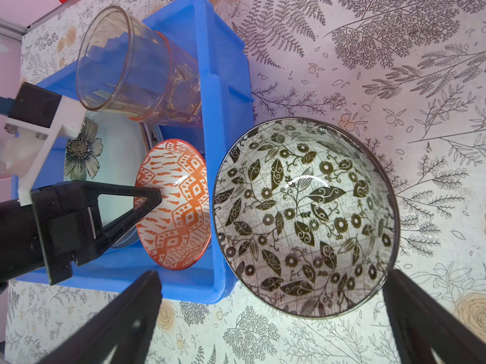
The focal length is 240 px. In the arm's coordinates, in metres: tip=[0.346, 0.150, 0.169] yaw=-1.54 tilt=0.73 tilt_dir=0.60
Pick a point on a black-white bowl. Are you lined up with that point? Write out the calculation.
Black-white bowl: pixel (304, 216)
Spot straight below the gripper: (325, 237)
Offset right in the picture ~ -0.018 m
Offset up in the picture ~ 0.015 m
Picture right, in the arm's axes = (cos(yaw), sin(yaw)) = (cos(-1.54), sin(-1.54)) = (0.031, -1.000)
Picture up, in the arm's axes = (-sin(yaw), cos(yaw)) = (1.000, 0.031)
Move = offset right * picture right + offset up * picture up = -0.018 * (0.031, -1.000) + 0.015 * (1.000, 0.031) = (0.014, 0.018) m
Goal = tip + move = (0.346, 0.150) + (0.014, 0.018) = (0.360, 0.168) m
Distance to move = sqrt(0.014**2 + 0.018**2) = 0.023 m
Lined up (within 0.02 m)? 0.023 >= 0.02, so no
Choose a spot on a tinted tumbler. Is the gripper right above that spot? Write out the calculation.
Tinted tumbler: pixel (133, 63)
Spot straight below the gripper: (325, 237)
Offset right in the picture ~ -0.126 m
Offset up in the picture ~ 0.124 m
Picture right, in the arm's axes = (cos(yaw), sin(yaw)) = (cos(-1.54), sin(-1.54)) = (0.031, -1.000)
Picture up, in the arm's axes = (-sin(yaw), cos(yaw)) = (1.000, 0.031)
Move = offset right * picture right + offset up * picture up = -0.126 * (0.031, -1.000) + 0.124 * (1.000, 0.031) = (0.120, 0.130) m
Goal = tip + move = (0.346, 0.150) + (0.120, 0.130) = (0.466, 0.280) m
Distance to move = sqrt(0.120**2 + 0.130**2) = 0.177 m
Lined up (within 0.02 m)? 0.177 >= 0.02, so no
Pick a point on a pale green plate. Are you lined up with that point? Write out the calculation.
Pale green plate: pixel (112, 150)
Spot straight below the gripper: (325, 237)
Offset right in the picture ~ -0.319 m
Offset up in the picture ~ 0.085 m
Picture right, in the arm's axes = (cos(yaw), sin(yaw)) = (cos(-1.54), sin(-1.54)) = (0.031, -1.000)
Picture up, in the arm's axes = (-sin(yaw), cos(yaw)) = (1.000, 0.031)
Move = offset right * picture right + offset up * picture up = -0.319 * (0.031, -1.000) + 0.085 * (1.000, 0.031) = (0.075, 0.322) m
Goal = tip + move = (0.346, 0.150) + (0.075, 0.322) = (0.421, 0.472) m
Distance to move = sqrt(0.075**2 + 0.322**2) = 0.331 m
Lined up (within 0.02 m)? 0.331 >= 0.02, so no
